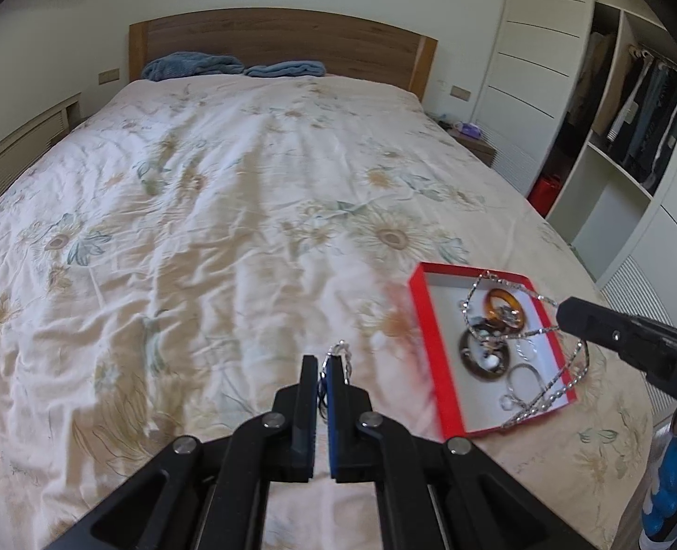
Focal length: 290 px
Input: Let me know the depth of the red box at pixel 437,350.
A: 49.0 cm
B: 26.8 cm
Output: B
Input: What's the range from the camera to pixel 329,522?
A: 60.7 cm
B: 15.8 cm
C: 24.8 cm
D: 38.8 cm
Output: B
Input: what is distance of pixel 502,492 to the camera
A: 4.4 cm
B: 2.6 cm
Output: A
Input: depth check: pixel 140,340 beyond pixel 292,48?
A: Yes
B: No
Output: B
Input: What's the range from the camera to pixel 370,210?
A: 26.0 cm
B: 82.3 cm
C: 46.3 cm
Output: C
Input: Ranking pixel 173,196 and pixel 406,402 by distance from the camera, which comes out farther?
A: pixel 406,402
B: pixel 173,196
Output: B
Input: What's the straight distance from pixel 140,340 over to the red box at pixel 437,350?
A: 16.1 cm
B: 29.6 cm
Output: B
